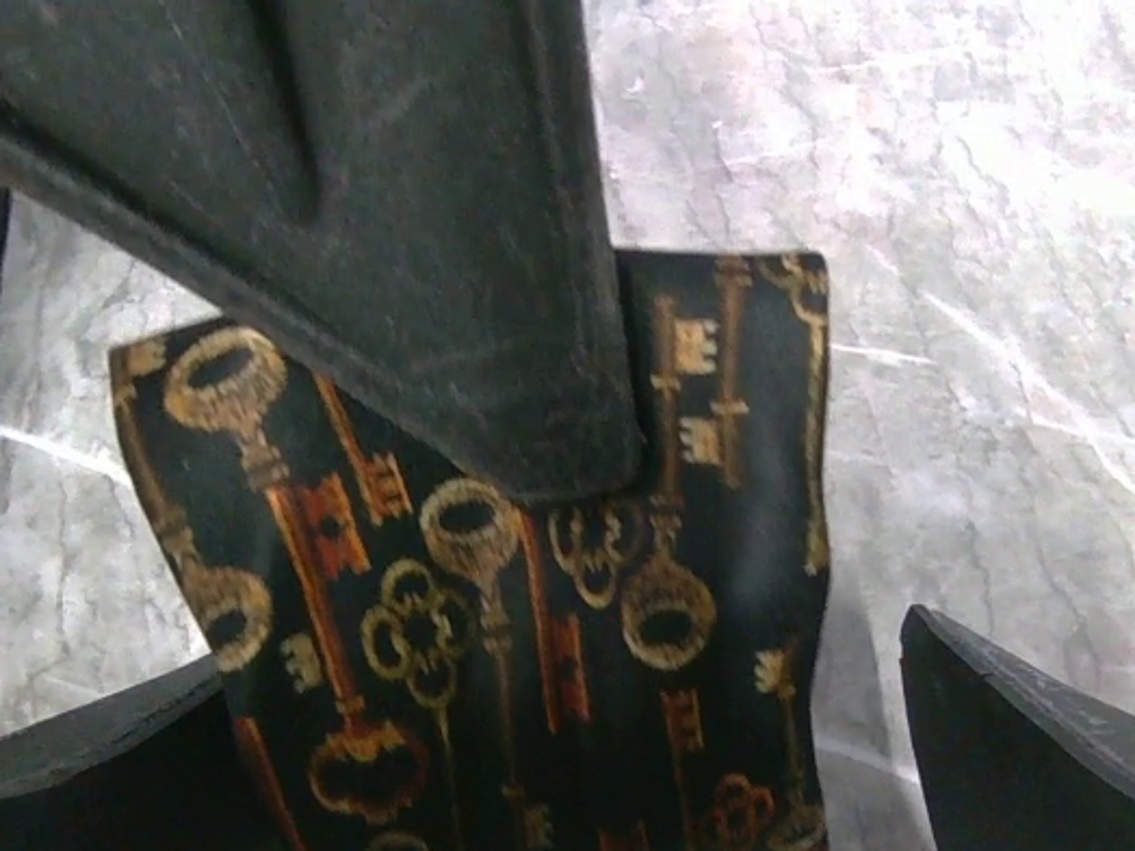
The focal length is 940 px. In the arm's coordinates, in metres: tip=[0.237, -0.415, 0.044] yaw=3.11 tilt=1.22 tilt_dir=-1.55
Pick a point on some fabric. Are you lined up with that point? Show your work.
Fabric: at (518, 672)
Spot straight below the gripper: (628, 626)
Offset right in the picture ≈ 0.001 m
Offset up in the picture ≈ -0.017 m
Picture right, in the arm's axes = (cos(yaw), sin(yaw)) = (cos(3.11), sin(3.11)) = (-1.000, 0.032)
Picture up, in the arm's axes = (-sin(yaw), cos(yaw)) = (-0.032, -1.000)
Move = offset right * picture right + offset up * picture up = 0.001 * (-1.000, 0.032) + (-0.017) * (-0.032, -1.000) = (0.000, 0.017) m
New position = tip + move = (0.237, -0.415) + (0.000, 0.017) = (0.237, -0.398) m
Length of the move = sqrt(0.000^2 + 0.017^2) = 0.017 m
Lined up (within 0.02 m)? 0.017 < 0.02, so yes
